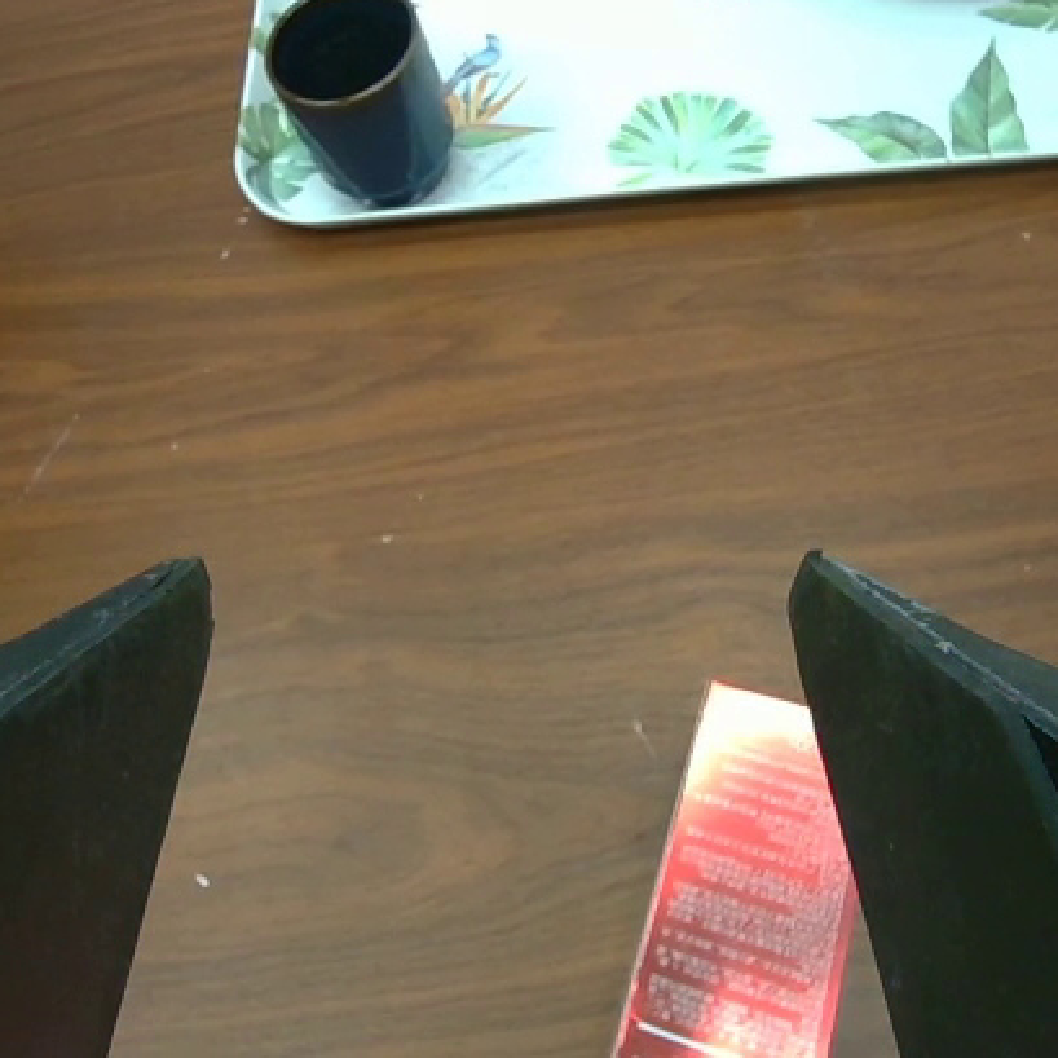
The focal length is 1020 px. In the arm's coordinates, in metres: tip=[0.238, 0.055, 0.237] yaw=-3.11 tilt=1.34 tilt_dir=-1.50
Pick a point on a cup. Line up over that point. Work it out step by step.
Cup: at (350, 65)
Where the gripper would land: (605, 797)
Gap right in the picture ~ -0.091 m
Gap up in the picture ~ 0.291 m
Picture right, in the arm's axes = (cos(yaw), sin(yaw)) = (cos(-3.11), sin(-3.11)) = (-1.000, -0.032)
Picture up, in the arm's axes = (-sin(yaw), cos(yaw)) = (0.032, -1.000)
Move = gap right * picture right + gap up * picture up = -0.091 * (-1.000, -0.032) + 0.291 * (0.032, -1.000) = (0.100, -0.288) m
Goal = tip + move = (0.238, 0.055) + (0.100, -0.288) = (0.338, -0.233) m
Distance to move = sqrt(0.100**2 + (-0.288)**2) = 0.305 m
Lined up already (within 0.02 m)? 0.305 >= 0.02, so no
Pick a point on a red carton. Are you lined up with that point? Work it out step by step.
Red carton: at (741, 958)
Where the gripper would land: (605, 797)
Gap right in the picture ~ 0.039 m
Gap up in the picture ~ -0.051 m
Picture right, in the arm's axes = (cos(yaw), sin(yaw)) = (cos(-3.11), sin(-3.11)) = (-1.000, -0.032)
Picture up, in the arm's axes = (-sin(yaw), cos(yaw)) = (0.032, -1.000)
Move = gap right * picture right + gap up * picture up = 0.039 * (-1.000, -0.032) + (-0.051) * (0.032, -1.000) = (-0.041, 0.050) m
Goal = tip + move = (0.238, 0.055) + (-0.041, 0.050) = (0.197, 0.105) m
Distance to move = sqrt((-0.041)**2 + 0.050**2) = 0.065 m
Lined up (within 0.02 m)? 0.065 >= 0.02, so no
